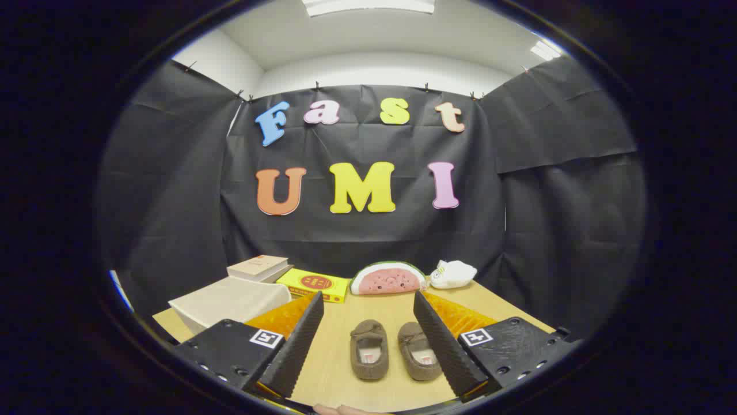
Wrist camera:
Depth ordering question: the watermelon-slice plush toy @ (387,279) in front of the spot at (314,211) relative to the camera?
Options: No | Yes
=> Yes
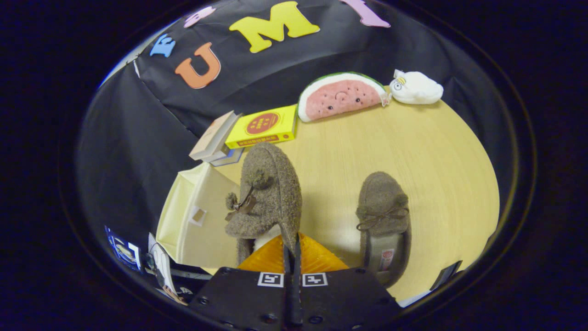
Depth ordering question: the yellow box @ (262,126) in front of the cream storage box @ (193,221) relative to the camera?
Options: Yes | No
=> No
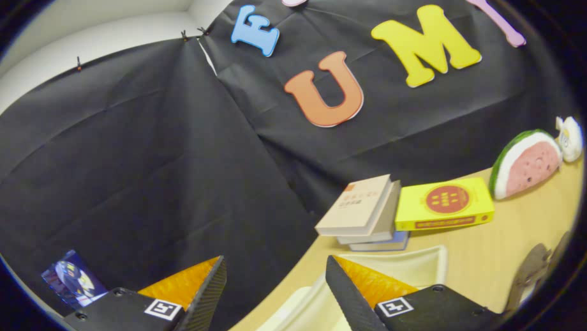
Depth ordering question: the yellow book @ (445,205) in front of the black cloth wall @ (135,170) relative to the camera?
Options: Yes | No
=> Yes
